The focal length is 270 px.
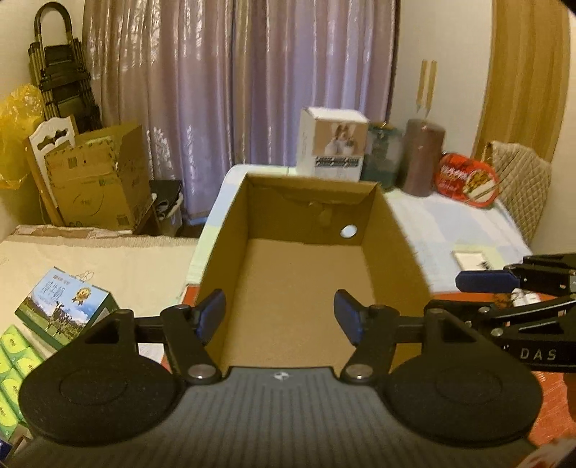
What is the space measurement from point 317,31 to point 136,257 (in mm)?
1347

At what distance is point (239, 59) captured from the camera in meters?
1.172

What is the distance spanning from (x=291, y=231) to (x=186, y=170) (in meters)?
1.368

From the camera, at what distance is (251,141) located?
1465 mm

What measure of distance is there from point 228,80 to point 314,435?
1536 mm

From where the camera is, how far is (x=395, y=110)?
4.174 feet

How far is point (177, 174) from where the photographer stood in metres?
1.667

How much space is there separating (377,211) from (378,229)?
31 millimetres

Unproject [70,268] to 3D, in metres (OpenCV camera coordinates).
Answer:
(-0.748, 0.140, 0.727)

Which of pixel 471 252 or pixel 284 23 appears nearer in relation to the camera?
pixel 471 252

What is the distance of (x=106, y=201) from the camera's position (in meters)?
0.905

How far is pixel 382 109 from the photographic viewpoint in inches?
53.38

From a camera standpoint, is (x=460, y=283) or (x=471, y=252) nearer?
(x=460, y=283)

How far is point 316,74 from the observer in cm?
125.3

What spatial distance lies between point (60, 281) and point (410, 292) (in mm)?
781

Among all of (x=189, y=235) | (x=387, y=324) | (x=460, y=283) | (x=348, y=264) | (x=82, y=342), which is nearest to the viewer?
(x=82, y=342)

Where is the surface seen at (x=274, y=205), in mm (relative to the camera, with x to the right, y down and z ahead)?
(-12, -38, 436)

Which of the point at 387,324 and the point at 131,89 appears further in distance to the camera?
the point at 131,89

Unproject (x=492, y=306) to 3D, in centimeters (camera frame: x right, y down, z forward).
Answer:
(12.4, 4.6, 11.7)

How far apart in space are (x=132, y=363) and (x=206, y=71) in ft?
5.093

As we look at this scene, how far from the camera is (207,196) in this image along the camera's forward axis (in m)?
1.719

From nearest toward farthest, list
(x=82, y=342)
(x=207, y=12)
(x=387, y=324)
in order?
(x=82, y=342)
(x=387, y=324)
(x=207, y=12)

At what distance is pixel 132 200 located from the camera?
0.981 m
